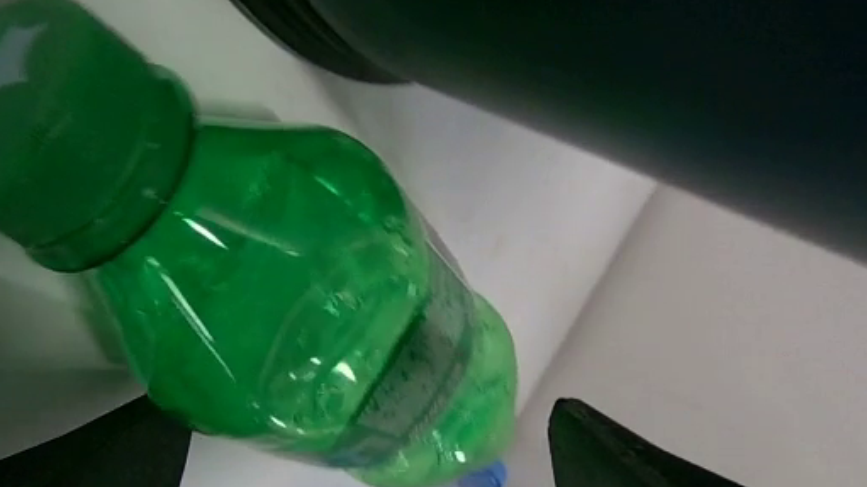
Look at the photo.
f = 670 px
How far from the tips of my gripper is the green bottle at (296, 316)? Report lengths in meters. 0.046 meters
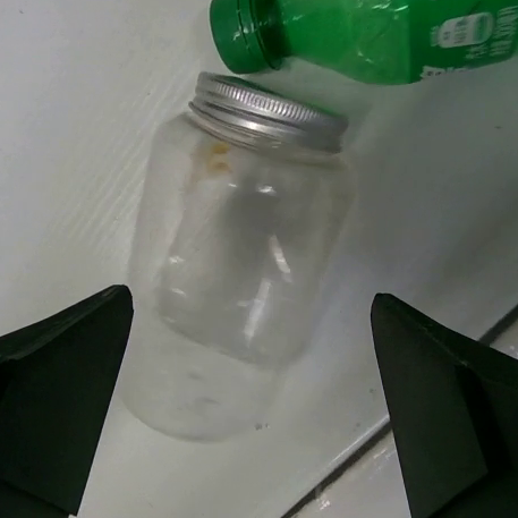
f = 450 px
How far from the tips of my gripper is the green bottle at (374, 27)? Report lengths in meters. 0.093 meters
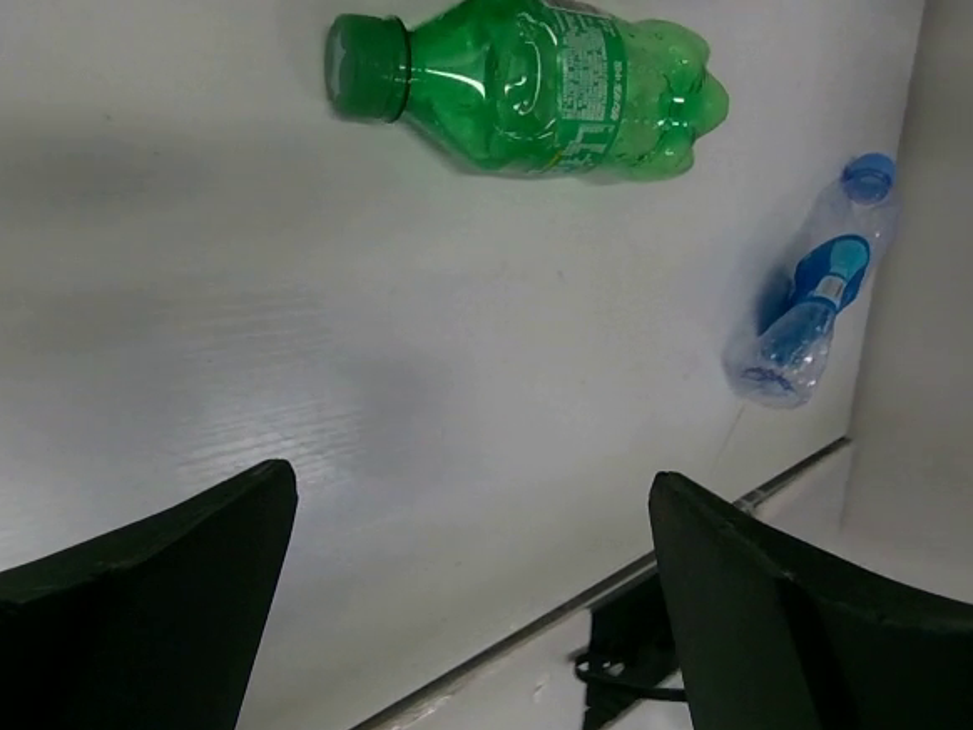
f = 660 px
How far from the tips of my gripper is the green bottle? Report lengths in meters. 0.143 meters
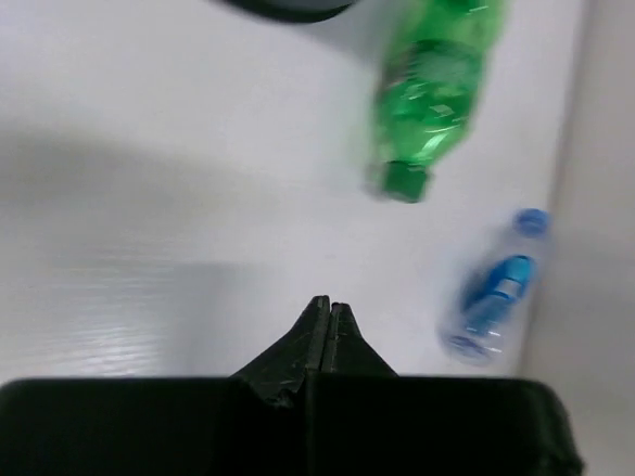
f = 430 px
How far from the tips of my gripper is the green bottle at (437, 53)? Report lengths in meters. 0.219 meters
